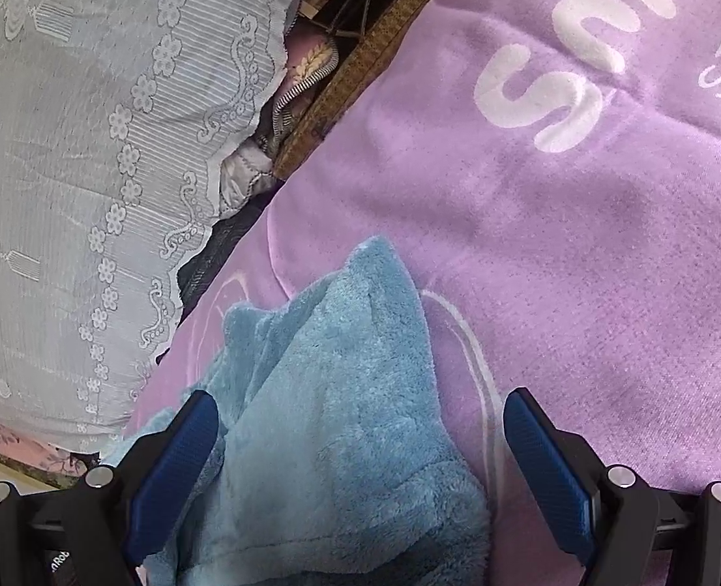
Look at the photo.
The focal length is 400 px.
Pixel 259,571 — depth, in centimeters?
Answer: The distance from the camera to pixel 259,571 is 17.1 cm.
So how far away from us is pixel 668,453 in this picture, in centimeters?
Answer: In this image, the depth of pixel 668,453 is roughly 7.1 cm.
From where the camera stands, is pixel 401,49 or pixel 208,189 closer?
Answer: Out of pixel 401,49 and pixel 208,189, closest to the camera is pixel 401,49.
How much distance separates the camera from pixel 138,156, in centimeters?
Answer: From the lens, pixel 138,156 is about 47.1 cm away.
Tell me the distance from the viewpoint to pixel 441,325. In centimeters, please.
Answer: Relative to the camera, pixel 441,325 sits at a depth of 16.3 cm.
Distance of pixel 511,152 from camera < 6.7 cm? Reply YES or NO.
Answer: NO.
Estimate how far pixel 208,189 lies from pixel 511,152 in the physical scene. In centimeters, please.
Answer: The segment joining pixel 511,152 and pixel 208,189 has a length of 46.0 cm.
